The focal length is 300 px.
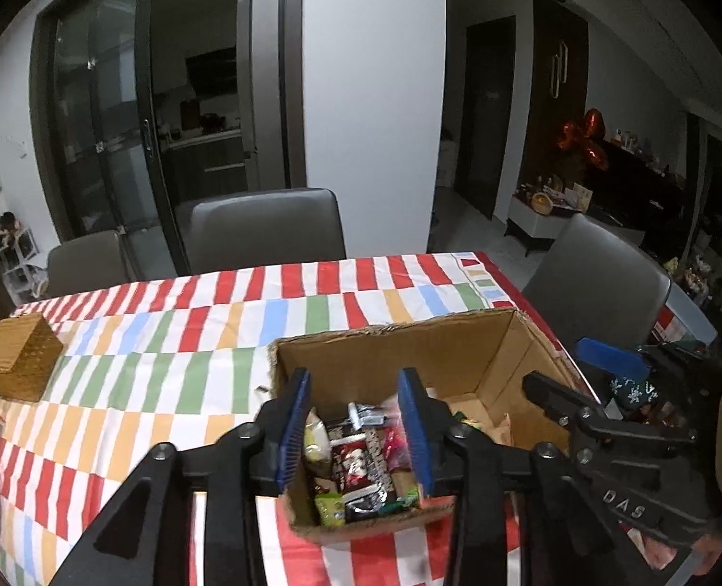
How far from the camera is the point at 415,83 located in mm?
993

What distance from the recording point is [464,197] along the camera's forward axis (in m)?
3.139

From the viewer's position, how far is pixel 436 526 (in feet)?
0.719

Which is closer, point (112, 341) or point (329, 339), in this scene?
point (329, 339)

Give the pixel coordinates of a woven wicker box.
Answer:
[17, 363]

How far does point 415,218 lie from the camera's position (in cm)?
140.5

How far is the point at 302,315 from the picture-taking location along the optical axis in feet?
1.529

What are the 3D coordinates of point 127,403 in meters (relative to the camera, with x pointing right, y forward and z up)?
(-0.334, 0.303, -0.157)

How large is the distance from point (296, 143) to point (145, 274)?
4.027 feet

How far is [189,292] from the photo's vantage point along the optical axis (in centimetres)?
50.9

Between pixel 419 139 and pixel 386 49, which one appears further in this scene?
pixel 419 139

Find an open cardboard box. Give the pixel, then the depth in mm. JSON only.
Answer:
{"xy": [392, 354], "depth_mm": 254}

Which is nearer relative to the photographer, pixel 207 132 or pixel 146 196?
pixel 146 196

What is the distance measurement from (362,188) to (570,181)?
2076mm

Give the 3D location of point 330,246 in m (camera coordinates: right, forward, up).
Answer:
(-0.071, 0.680, 0.109)

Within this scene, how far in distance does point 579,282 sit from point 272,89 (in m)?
1.355

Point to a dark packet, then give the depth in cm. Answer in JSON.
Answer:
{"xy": [358, 459], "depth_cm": 24.8}

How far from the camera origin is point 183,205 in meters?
2.841

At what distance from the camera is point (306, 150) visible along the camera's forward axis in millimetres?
1122

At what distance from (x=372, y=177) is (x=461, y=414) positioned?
1141 millimetres
